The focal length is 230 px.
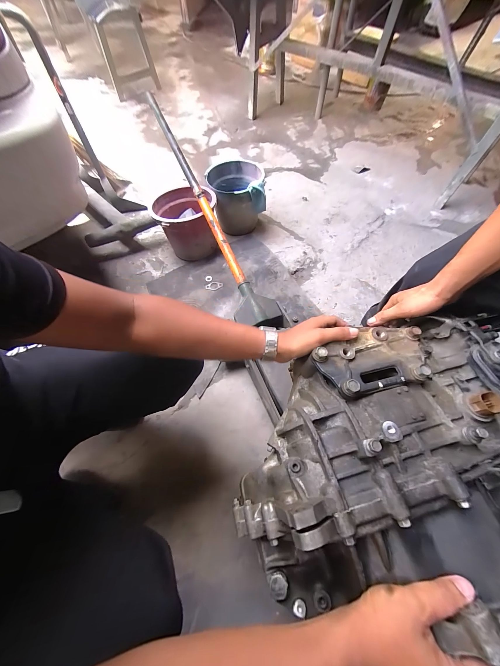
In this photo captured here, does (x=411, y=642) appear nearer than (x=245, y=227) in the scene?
Yes

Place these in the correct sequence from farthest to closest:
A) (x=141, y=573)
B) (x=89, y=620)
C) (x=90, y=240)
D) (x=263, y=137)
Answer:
(x=263, y=137), (x=90, y=240), (x=141, y=573), (x=89, y=620)

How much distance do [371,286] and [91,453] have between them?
1195 mm

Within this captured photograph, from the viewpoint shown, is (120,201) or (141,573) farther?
(120,201)

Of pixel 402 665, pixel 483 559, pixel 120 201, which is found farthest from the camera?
pixel 120 201

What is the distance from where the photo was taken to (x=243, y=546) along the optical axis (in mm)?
588

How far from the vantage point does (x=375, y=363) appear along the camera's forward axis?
13.62 inches

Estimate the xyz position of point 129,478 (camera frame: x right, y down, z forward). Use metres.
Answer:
(-0.345, 0.418, 0.658)

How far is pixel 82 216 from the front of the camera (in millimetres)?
1376

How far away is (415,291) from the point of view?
39.8 centimetres

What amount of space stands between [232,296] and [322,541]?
2.724 feet

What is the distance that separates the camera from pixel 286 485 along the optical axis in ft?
1.029

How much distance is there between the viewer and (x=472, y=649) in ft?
0.687

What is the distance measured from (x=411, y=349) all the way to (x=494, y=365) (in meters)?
0.110

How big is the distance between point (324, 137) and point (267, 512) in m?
2.434

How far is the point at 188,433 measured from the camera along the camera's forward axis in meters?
0.719

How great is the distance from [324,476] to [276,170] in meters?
1.862

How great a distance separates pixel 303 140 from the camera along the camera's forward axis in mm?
1887

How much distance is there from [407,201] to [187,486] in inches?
73.66

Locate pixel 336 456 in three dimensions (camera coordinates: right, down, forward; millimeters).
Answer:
(107, 153, 285)

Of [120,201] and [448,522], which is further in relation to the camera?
[120,201]

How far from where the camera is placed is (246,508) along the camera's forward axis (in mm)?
353

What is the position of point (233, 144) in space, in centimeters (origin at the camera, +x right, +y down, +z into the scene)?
(-12.6, -141.6, 172.6)
